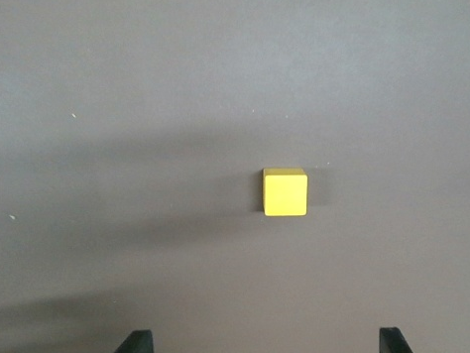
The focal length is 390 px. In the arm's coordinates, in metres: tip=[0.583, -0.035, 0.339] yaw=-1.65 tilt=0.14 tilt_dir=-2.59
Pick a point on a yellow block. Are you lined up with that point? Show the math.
Yellow block: at (284, 183)
Going straight down, the gripper lands at: (258, 182)
Gap right in the picture ≈ 0.030 m
Gap up in the picture ≈ 0.005 m
Picture right, in the arm's axes = (cos(yaw), sin(yaw)) = (cos(-1.65), sin(-1.65)) = (-0.079, -0.997)
Picture up, in the arm's axes = (-sin(yaw), cos(yaw)) = (0.997, -0.079)
Move = gap right × picture right + gap up × picture up = 0.030 × (-0.079, -0.997) + 0.005 × (0.997, -0.079) = (0.003, -0.030) m
Target = tip + move = (0.583, -0.035) + (0.003, -0.030) = (0.586, -0.065) m
Distance to move = √(0.003² + (-0.030)²) = 0.030 m
Lined up (within 0.02 m)? 0.030 ≥ 0.02, so no
